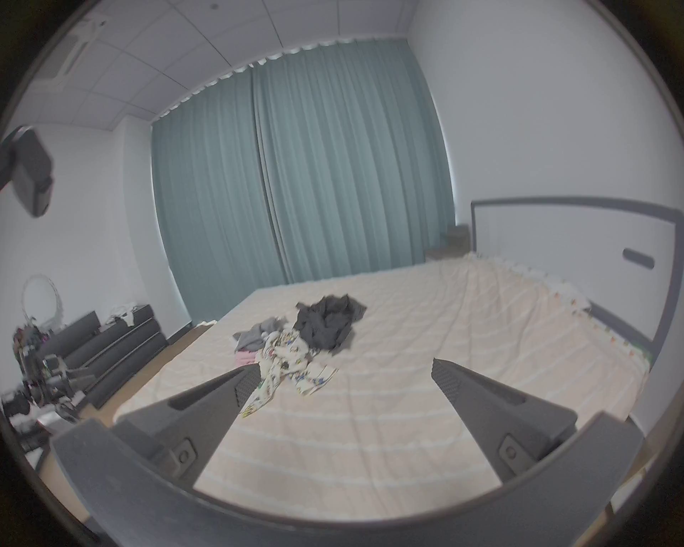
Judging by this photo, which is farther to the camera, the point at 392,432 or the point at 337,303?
the point at 337,303

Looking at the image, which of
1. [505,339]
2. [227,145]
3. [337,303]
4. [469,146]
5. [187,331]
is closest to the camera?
[505,339]

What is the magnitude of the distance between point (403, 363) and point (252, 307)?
107.4 cm

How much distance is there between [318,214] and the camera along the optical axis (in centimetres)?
162.8

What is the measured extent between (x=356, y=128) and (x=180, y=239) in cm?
227.4

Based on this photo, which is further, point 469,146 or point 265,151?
point 265,151

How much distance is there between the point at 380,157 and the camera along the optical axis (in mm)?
1467

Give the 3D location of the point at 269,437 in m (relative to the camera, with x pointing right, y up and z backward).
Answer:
(-0.174, -0.394, -0.334)

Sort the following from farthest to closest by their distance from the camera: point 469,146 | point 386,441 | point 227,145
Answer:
point 227,145 > point 469,146 > point 386,441

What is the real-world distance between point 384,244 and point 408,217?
34.5cm

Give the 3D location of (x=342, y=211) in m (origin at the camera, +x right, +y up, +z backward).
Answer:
(0.005, 0.559, -1.617)

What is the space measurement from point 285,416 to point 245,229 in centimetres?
172.7

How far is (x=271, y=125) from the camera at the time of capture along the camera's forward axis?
54.83 inches

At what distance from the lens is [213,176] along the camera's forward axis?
1.532m

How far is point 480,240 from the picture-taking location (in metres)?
1.232

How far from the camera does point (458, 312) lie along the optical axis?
672 mm

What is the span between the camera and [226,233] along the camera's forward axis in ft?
5.593

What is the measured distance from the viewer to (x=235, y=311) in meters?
1.208

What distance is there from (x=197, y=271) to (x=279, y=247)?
114.1 centimetres

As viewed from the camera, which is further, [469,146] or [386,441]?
[469,146]

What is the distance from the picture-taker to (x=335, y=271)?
1.776 metres

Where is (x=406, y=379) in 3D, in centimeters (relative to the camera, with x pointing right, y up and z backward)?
(17.4, -28.4, -43.7)

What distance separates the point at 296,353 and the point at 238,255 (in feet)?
5.226
